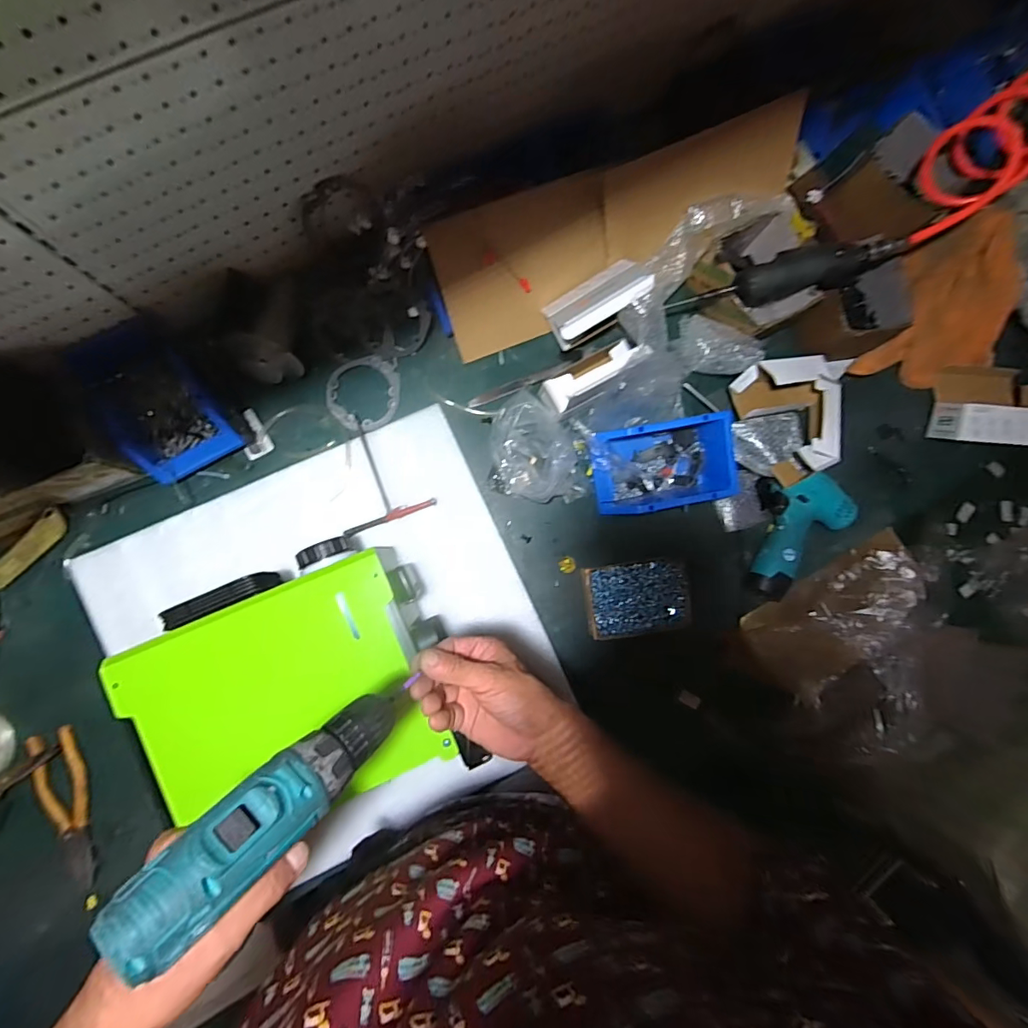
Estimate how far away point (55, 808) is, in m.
0.60
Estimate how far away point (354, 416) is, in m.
0.68
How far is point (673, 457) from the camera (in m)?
0.62
